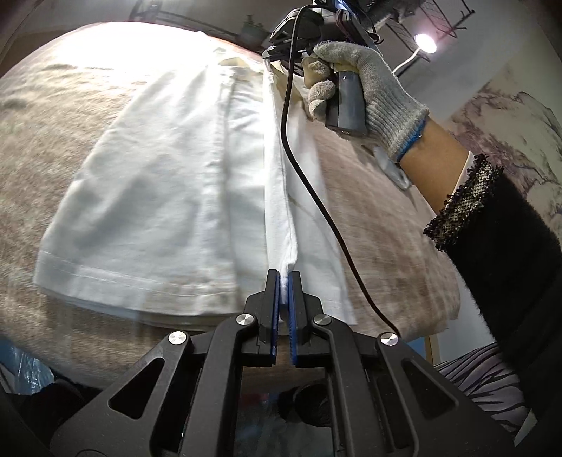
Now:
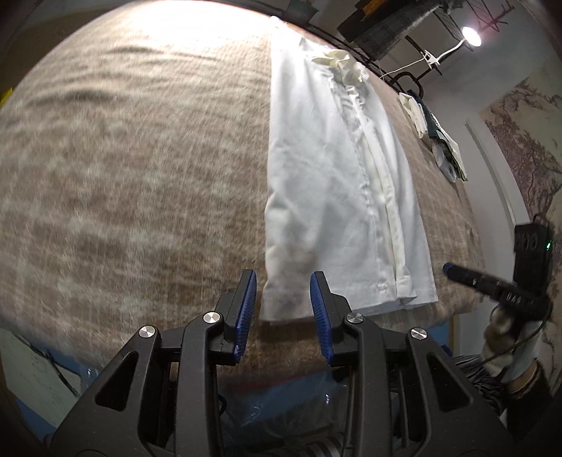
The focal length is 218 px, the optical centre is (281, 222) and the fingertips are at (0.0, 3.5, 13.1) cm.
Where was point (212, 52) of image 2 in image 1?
[116, 64]
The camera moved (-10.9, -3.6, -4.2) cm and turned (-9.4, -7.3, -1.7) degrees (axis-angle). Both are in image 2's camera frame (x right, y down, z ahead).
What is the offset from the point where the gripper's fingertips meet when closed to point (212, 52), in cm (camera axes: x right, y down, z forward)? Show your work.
In image 1: (116, 64)
Lens distortion: too large to triangulate
Estimated depth ≈ 19.0 cm
Right of the camera ≈ -8.3 cm
Down from the camera ≈ -20.3 cm
Offset = (right, down, depth) − fingertips = (-8.3, -20.3, 19.0) − (0.0, 3.5, 13.1) = (-8.3, -23.8, 5.9) cm
Between the fingers? no
